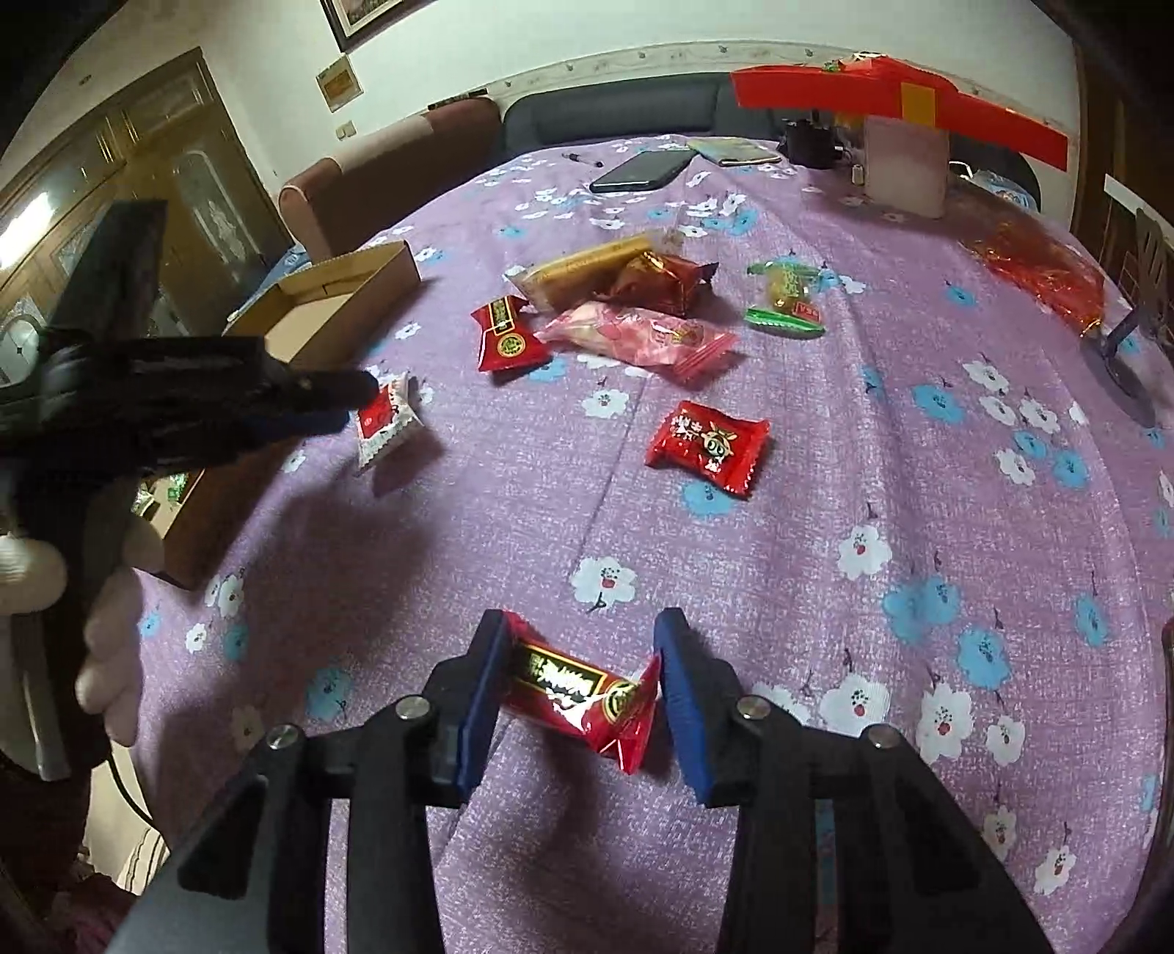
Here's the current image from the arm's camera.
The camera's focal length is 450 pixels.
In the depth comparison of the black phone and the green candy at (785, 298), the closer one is the green candy.
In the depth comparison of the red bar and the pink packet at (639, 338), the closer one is the pink packet.
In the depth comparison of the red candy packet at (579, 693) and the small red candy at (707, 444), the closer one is the red candy packet.
